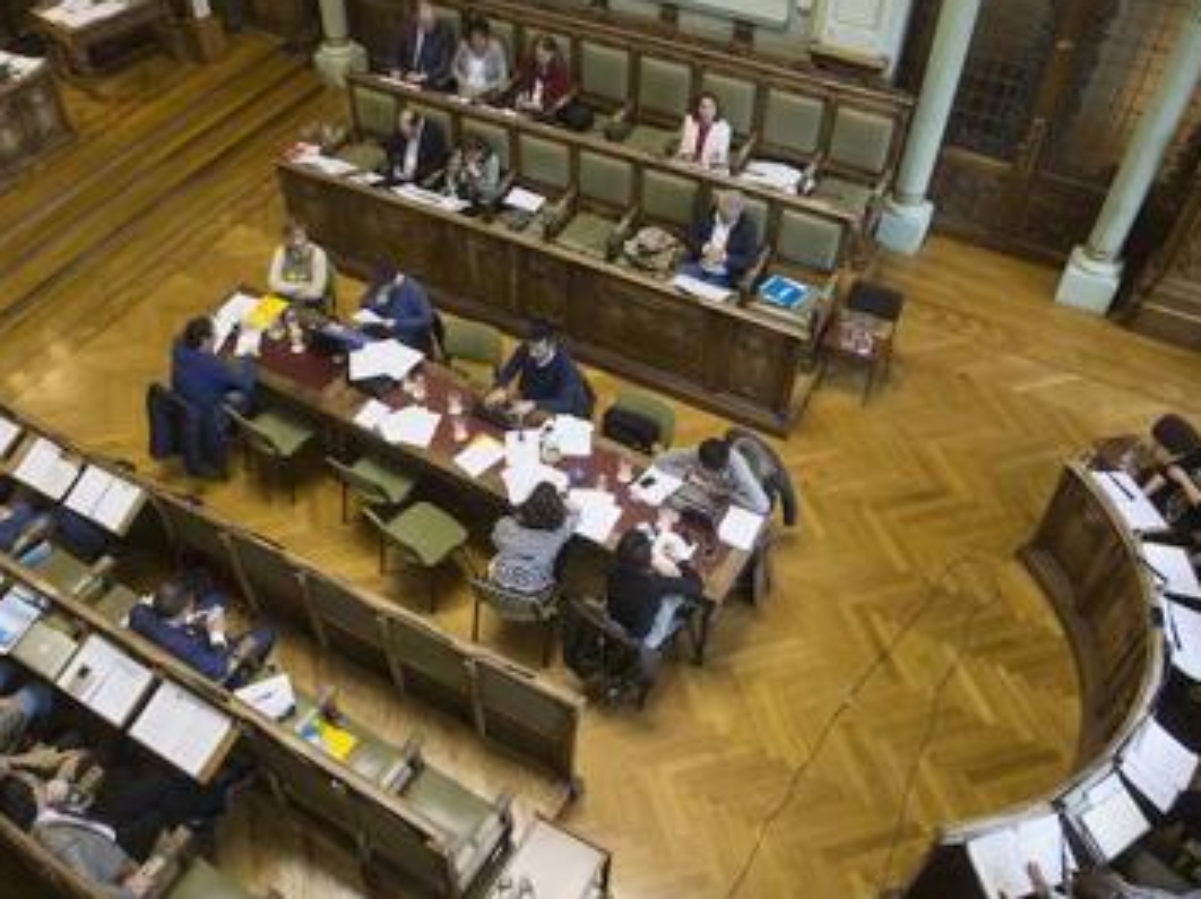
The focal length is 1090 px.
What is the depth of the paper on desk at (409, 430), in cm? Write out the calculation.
Edges: (380, 419), (438, 430)
Physical span ≈ 34.2 cm
Span in the image = √((438 - 380)² + (430 - 419)²) = 59 px
Distance from the camera = focal length · physical span / span in the image = 1090 · 34.2 / 59 = 631.8 cm
